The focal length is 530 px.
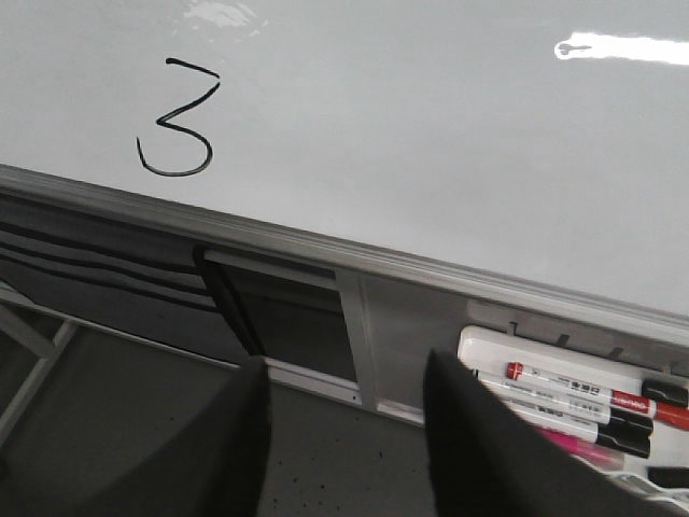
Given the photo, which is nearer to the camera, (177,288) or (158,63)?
(158,63)

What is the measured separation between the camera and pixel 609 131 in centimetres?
27.7

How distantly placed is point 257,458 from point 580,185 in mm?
265

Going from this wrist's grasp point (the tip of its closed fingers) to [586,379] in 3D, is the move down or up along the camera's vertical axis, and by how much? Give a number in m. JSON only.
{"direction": "down", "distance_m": 0.077}

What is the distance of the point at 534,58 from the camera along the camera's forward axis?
0.275 m

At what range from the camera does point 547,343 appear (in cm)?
44.4

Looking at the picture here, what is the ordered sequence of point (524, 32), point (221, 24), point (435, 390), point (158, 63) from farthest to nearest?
point (158, 63), point (221, 24), point (524, 32), point (435, 390)

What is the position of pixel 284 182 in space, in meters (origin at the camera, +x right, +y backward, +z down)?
(-0.042, -0.346, -0.043)

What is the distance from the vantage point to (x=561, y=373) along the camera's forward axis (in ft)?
1.440

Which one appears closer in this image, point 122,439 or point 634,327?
point 634,327

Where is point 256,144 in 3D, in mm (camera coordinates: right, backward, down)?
(-60, -343, -67)

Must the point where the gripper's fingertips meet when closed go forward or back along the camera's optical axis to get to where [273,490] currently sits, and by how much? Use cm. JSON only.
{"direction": "back", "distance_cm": 3.7}

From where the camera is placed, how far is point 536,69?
0.277 m

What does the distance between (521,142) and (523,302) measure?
0.096 meters

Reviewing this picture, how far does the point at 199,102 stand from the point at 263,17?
0.231 ft

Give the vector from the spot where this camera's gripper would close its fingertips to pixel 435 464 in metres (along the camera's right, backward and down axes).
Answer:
(0.012, 0.038, 0.001)

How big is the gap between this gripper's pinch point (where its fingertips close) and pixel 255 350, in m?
0.580

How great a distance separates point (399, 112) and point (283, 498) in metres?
0.250

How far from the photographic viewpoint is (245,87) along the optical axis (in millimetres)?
331

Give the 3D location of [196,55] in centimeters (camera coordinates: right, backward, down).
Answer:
(-9.6, -33.3, -12.0)

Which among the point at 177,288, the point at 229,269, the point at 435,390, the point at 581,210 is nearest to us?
the point at 435,390

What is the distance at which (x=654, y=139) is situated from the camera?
0.272 metres

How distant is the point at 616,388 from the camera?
43.1 cm

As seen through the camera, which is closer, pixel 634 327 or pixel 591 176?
pixel 591 176

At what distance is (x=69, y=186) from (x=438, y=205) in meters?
0.279

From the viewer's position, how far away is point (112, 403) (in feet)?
3.866

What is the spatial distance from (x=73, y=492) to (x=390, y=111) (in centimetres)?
112.2
